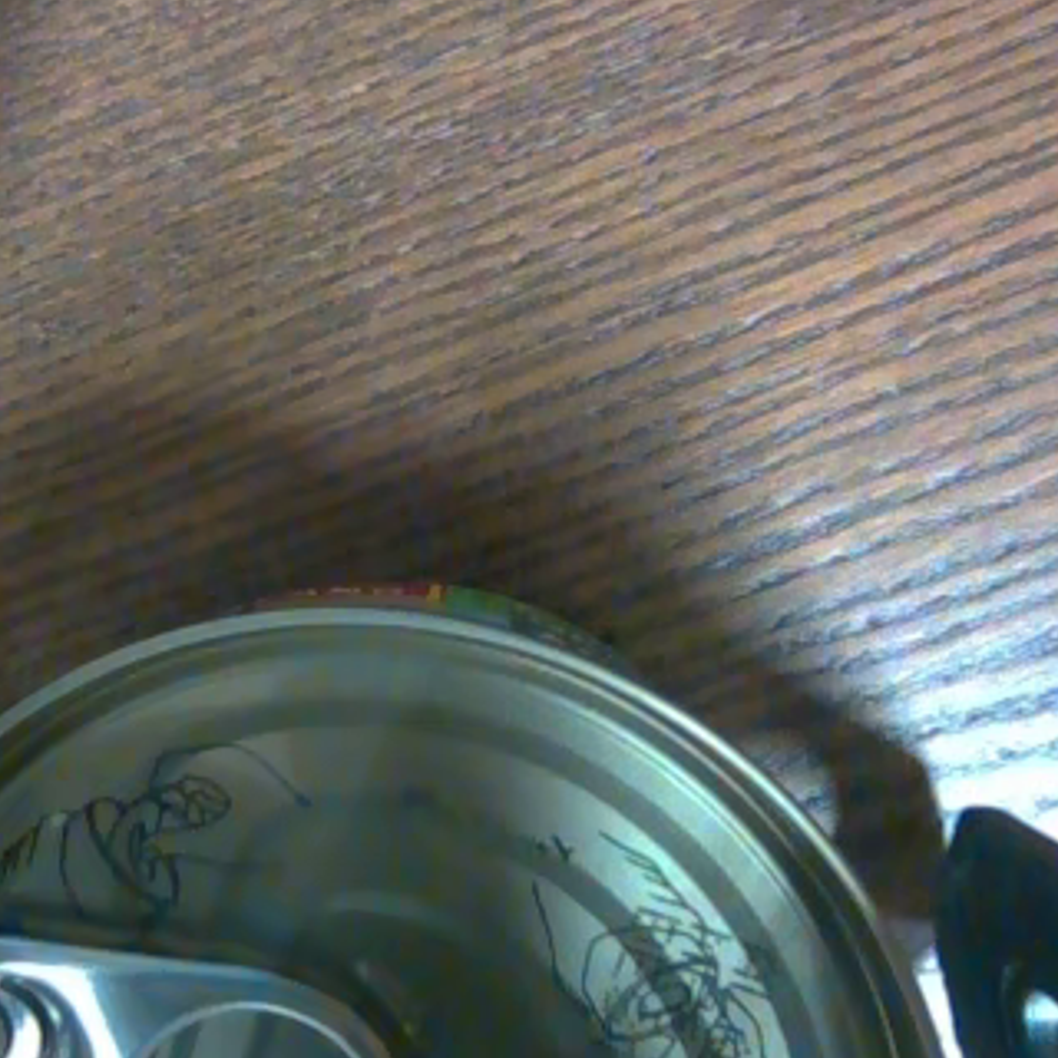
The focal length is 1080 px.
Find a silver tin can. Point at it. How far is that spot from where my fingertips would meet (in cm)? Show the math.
Where the fingertips would meet: pixel (388, 867), depth ≈ 9.5 cm
Silver tin can: pixel (358, 788), depth ≈ 7.3 cm
Ahead = object depth - fingertip depth = 7.3 - 9.5 = -2.2 cm
Right of the fingertips ≈ -0.2 cm
Down from the fingertips ≈ -1.4 cm
Total distance = √(ahead² + right² + down²) = √((-2.2)² + (-0.2)² + (-1.4)²) = 2.6 cm
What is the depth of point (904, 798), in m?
0.101
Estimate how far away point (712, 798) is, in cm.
7.2
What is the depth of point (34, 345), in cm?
10.5
